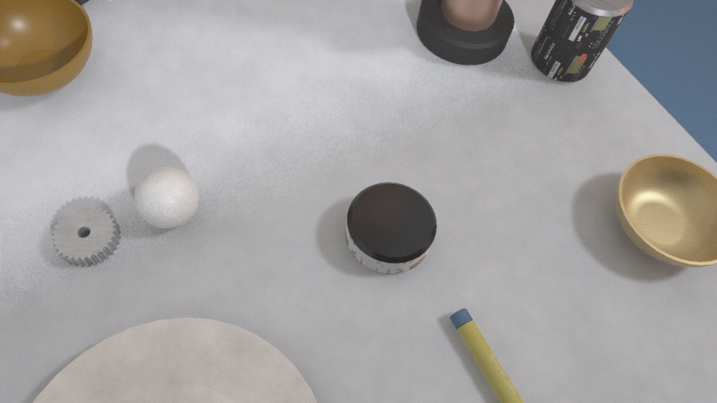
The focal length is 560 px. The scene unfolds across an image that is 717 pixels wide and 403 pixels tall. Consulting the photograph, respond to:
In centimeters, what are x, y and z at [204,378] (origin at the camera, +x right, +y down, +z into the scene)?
(-12.8, 14.7, 46.6)

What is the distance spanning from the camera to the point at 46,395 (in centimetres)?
43.8

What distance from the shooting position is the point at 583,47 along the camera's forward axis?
61.6 cm

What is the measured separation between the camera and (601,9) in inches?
22.68

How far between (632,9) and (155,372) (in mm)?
2291

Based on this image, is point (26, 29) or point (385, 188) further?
point (26, 29)

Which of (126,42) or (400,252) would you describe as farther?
(126,42)

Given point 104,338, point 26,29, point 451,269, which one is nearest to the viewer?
point 104,338

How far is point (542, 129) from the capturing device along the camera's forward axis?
634 millimetres

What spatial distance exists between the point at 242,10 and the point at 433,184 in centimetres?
32.2

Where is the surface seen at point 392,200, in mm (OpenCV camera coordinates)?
(32, -1, 531)

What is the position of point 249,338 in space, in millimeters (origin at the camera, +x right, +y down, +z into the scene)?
(-92, 116, 473)

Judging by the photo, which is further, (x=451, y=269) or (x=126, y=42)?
(x=126, y=42)

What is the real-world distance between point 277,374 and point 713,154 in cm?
189.7

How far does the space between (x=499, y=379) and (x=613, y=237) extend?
0.207m

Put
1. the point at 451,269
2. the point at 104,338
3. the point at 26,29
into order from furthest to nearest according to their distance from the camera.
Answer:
1. the point at 26,29
2. the point at 451,269
3. the point at 104,338

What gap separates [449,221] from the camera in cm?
56.5

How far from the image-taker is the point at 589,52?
2.043 ft

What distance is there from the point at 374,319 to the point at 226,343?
0.133 m

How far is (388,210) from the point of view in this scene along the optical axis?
0.525 metres

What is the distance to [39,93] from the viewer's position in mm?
564

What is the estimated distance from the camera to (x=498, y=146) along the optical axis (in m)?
0.616

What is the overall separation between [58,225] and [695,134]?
199.9cm
